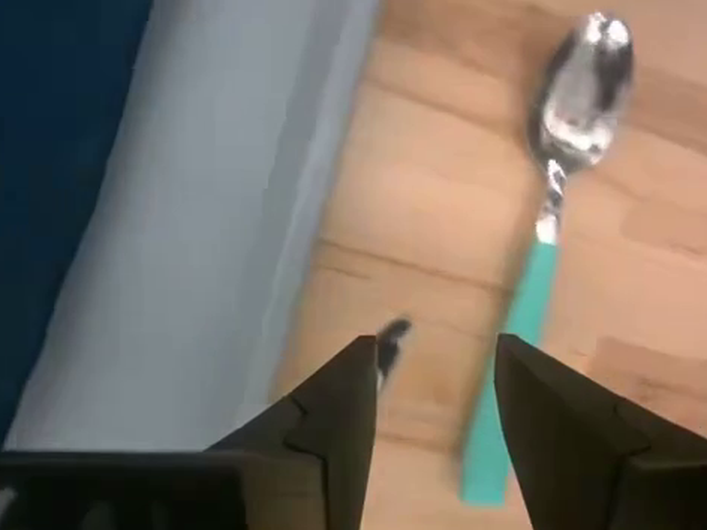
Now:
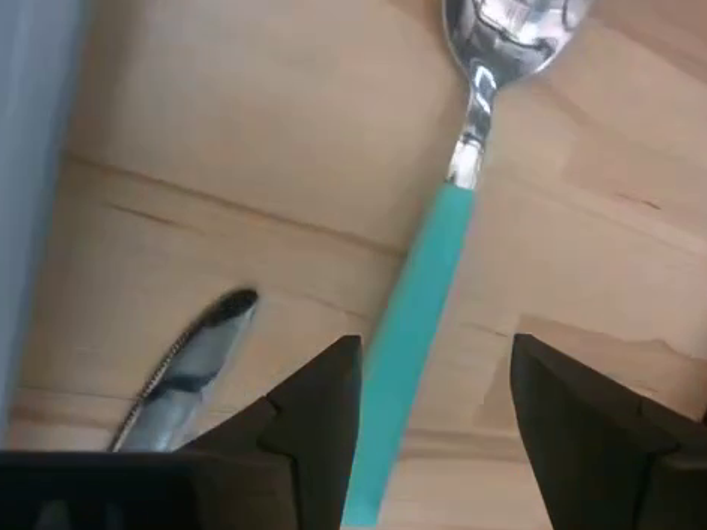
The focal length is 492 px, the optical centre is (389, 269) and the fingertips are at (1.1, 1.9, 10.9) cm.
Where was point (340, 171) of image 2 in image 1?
[465, 237]
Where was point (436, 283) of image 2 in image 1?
[537, 312]
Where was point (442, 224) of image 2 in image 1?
[536, 271]
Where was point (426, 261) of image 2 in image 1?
[526, 298]
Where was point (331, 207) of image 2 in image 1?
[461, 261]
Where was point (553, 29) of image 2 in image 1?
[600, 138]
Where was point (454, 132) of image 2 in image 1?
[537, 207]
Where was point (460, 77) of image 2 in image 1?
[539, 172]
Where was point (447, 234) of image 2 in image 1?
[540, 277]
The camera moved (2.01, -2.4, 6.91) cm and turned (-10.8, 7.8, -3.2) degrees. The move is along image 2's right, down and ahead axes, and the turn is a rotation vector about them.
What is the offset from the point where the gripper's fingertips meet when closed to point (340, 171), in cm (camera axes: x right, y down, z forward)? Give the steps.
Match in image 1: (465, 237)
Lens distortion: small
Without the rotation = (465, 237) rotated by (10.8, -7.8, 3.2) degrees = (403, 145)
Parallax in x = 403 - 340 = 63 px
Pixels from centre = 403 - 389 = 14 px
Depth = (focal length · move right - pixels from centre · move ahead) / parallax = (492 · 2.01 - 14 · 6.91) / 63 = (988.92 - 96.74) / 63 = 892.18 / 63 = 14.2 cm
Right of the camera = (x - centre x) · depth / focal length = (340 - 389) · 14.2 / 492 = -1.4 cm
Down from the camera = (y - centre y) · depth / focal length = (171 - 269) · 14.2 / 492 = -2.8 cm
From the fingertips = (right, down, depth) - fingertips = (-1.4, -2.8, 14.2) - (1.1, 1.9, 10.9) = (-2.5, -4.7, 3.3) cm
Between the fingers? no
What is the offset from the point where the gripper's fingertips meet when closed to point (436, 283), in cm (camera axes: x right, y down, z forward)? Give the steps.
Match in image 1: (537, 312)
Lens distortion: small
Without the rotation = (537, 312) rotated by (10.8, -7.8, 3.2) degrees = (466, 225)
Parallax in y = 225 - 283 = -58 px
Pixels from centre = 225 - 269 = -44 px
Depth = (focal length · move down - pixels from centre · move ahead) / parallax = (492 · (-2.4) - (-44) · 6.91) / (-58) = (-1180.8 - (-304.04)) / (-58) = -876.76 / (-58) = 15.1 cm
Right of the camera = (x - centre x) · depth / focal length = (436 - 389) · 15.1 / 492 = 1.4 cm
Down from the camera = (y - centre y) · depth / focal length = (283 - 269) · 15.1 / 492 = 0.4 cm
From the fingertips = (right, down, depth) - fingertips = (1.4, 0.4, 15.1) - (1.1, 1.9, 10.9) = (0.3, -1.5, 4.2) cm
Between the fingers? no
